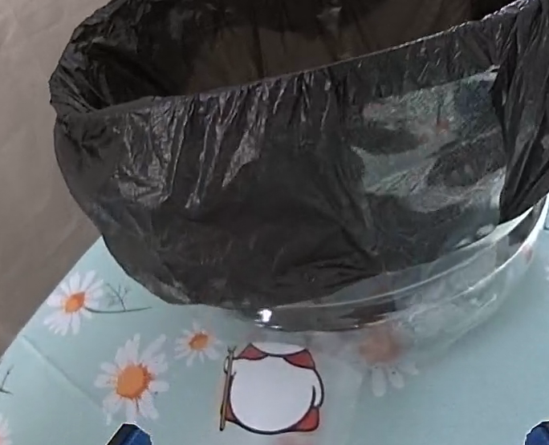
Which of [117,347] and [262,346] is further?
[117,347]

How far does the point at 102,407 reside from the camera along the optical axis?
0.965 feet

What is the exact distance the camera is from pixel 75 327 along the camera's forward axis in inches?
13.88

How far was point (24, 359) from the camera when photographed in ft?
1.135

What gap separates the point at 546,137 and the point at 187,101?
0.370 ft

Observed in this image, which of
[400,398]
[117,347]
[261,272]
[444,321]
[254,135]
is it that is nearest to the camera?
[254,135]

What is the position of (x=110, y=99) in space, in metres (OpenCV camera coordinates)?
(-0.085, -0.065, 0.241)

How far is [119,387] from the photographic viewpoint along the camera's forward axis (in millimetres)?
302

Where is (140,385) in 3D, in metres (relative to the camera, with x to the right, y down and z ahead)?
(-0.089, 0.102, 0.299)

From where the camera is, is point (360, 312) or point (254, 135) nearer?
point (254, 135)

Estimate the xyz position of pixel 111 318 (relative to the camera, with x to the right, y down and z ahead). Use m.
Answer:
(-0.121, 0.068, 0.347)

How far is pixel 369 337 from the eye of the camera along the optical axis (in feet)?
0.859

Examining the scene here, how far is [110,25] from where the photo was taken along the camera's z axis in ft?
0.833

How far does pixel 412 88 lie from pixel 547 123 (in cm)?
5.3

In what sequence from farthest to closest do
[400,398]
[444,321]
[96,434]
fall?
[96,434] → [400,398] → [444,321]

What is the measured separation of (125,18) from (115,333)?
0.212 meters

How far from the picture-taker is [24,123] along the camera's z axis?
53.5cm

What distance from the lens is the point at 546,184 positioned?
0.155 m

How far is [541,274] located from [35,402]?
35.6 centimetres

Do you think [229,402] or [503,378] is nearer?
[229,402]

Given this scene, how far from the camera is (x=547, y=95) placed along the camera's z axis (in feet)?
0.437

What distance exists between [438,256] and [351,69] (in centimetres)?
8.3

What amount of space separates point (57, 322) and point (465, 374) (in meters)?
0.303
